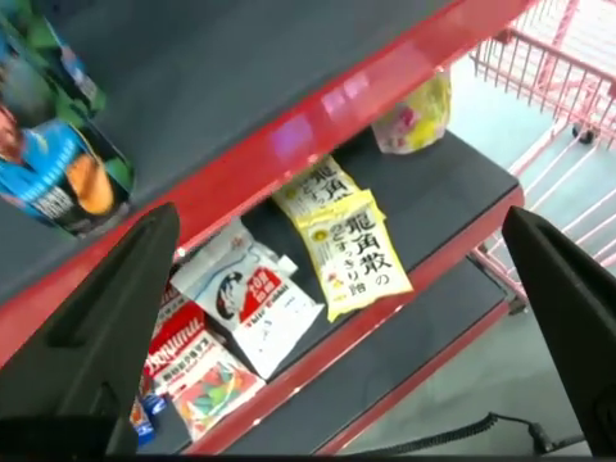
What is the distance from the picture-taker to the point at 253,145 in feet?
0.941

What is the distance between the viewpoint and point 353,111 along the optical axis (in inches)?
12.09

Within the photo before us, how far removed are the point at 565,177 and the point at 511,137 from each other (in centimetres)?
20.2

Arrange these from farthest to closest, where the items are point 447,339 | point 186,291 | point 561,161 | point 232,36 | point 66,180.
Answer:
point 561,161 > point 447,339 > point 186,291 > point 232,36 > point 66,180

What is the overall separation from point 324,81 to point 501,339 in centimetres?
97.0

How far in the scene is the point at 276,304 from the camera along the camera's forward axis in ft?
2.080

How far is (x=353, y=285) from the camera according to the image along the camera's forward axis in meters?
0.631

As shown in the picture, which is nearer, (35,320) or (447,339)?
(35,320)

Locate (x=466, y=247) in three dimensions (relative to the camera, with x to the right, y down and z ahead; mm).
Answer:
(256, 27, 682)

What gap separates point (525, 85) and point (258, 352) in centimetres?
55.2

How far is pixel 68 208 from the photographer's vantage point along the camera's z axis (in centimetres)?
24.9

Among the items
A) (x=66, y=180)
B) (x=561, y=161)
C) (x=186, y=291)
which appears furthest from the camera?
(x=561, y=161)

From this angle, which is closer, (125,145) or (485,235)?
(125,145)

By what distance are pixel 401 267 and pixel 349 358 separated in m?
0.426

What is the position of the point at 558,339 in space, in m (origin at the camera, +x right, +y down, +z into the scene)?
(0.062, 0.027, 0.103)

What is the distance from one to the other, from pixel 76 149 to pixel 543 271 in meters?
0.234

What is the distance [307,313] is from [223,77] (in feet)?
1.310

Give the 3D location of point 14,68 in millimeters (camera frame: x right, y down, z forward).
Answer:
(-134, -74, 197)

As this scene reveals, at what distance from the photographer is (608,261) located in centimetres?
100.1

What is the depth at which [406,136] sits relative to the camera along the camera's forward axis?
728mm

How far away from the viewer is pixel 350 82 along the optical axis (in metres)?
0.299

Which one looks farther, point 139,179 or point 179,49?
point 179,49

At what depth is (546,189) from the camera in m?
1.178
